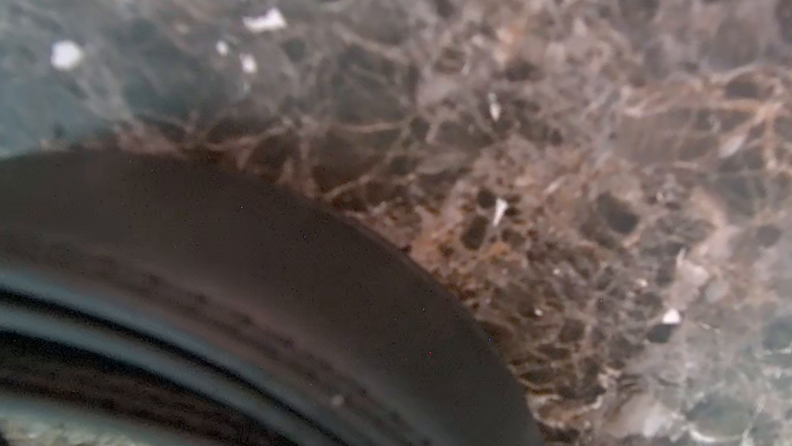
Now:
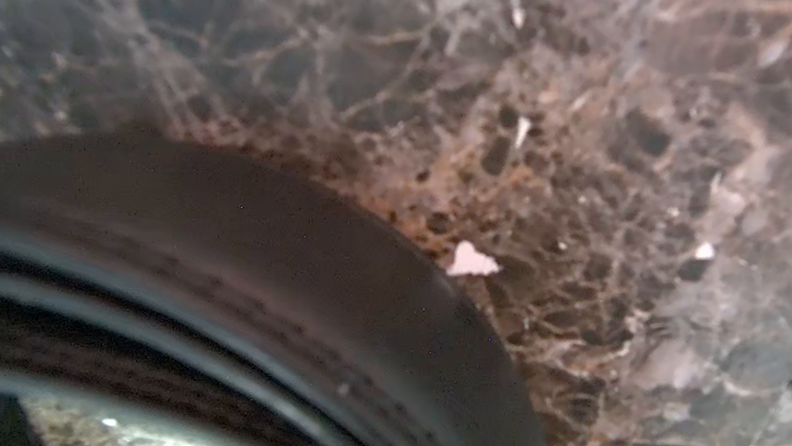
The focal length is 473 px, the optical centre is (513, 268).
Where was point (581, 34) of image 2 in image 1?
[554, 127]
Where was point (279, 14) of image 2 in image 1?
[263, 104]
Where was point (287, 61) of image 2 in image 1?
[272, 147]
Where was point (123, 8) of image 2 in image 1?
[108, 96]
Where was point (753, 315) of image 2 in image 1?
[716, 372]
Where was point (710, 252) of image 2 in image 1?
[676, 317]
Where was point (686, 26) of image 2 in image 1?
[652, 120]
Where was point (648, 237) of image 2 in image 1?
[619, 304]
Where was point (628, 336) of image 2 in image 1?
[601, 391]
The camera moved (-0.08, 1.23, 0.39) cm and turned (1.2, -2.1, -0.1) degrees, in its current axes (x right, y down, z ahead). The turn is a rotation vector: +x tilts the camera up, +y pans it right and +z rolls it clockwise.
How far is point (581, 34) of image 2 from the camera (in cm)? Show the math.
Same point in image 1: (554, 127)
Lens distortion: small, but non-square pixels can throw off triangulation
Depth by eye ≈ 6.5 cm
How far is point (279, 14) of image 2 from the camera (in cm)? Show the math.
Same point in image 1: (263, 104)
Lens distortion: small, but non-square pixels can throw off triangulation
Depth by eye ≈ 6.6 cm
